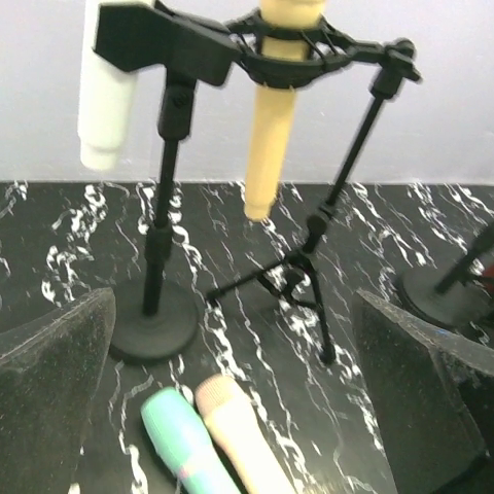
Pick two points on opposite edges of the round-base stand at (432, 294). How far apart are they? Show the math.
Physical size ≈ 11.9 cm
Edge pixels: (399, 278), (479, 317)
Size in the image = √((479 − 399)² + (317 − 278)²) = 89 px
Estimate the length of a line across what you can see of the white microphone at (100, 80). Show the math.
Physical size ≈ 3.1 cm
Edge pixels: (80, 76), (135, 87)
Size in the image = √((135 − 80)² + (87 − 76)²) = 56 px
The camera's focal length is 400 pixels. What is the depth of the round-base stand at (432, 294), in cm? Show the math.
Distance = focal length × physical size ÷ size in the image = 400 × 11.9 ÷ 89 = 53.5 cm
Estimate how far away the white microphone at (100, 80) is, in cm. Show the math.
Distance = focal length × physical size ÷ size in the image = 400 × 3.1 ÷ 56 = 22.1 cm
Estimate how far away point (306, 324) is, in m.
0.490
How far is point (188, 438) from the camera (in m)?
0.329
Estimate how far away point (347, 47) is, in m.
0.282
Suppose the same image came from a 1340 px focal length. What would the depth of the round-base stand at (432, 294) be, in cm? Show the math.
Distance = focal length × physical size ÷ size in the image = 1340 × 11.9 ÷ 89 = 179.2 cm
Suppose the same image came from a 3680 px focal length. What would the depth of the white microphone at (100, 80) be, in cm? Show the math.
Distance = focal length × physical size ÷ size in the image = 3680 × 3.1 ÷ 56 = 203.7 cm
